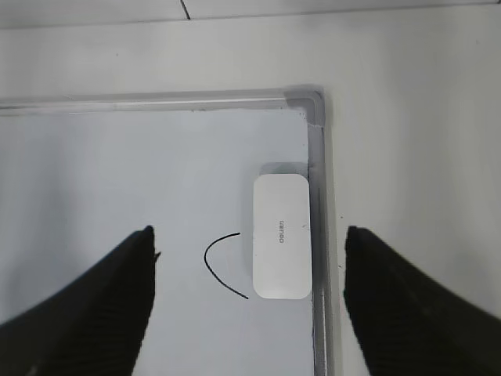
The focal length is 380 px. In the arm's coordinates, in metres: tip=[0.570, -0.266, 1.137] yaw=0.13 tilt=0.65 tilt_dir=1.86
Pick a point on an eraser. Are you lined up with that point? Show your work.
Eraser: pixel (281, 236)
Going straight down, the gripper lands at: (277, 256)
Offset right in the picture ≈ 0.005 m
Offset up in the picture ≈ 0.021 m
Picture right, in the arm's axes = (cos(yaw), sin(yaw)) = (cos(0.13), sin(0.13)) = (0.992, 0.130)
Picture up, in the arm's axes = (-sin(yaw), cos(yaw)) = (-0.130, 0.992)
Move = offset right * picture right + offset up * picture up = 0.005 * (0.992, 0.130) + 0.021 * (-0.130, 0.992) = (0.002, 0.021) m
Target = tip + move = (0.570, -0.266) + (0.002, 0.021) = (0.572, -0.245) m
Distance to move = sqrt(0.002^2 + 0.021^2) = 0.021 m
Lined up (within 0.02 m)? 0.021 >= 0.02, so no
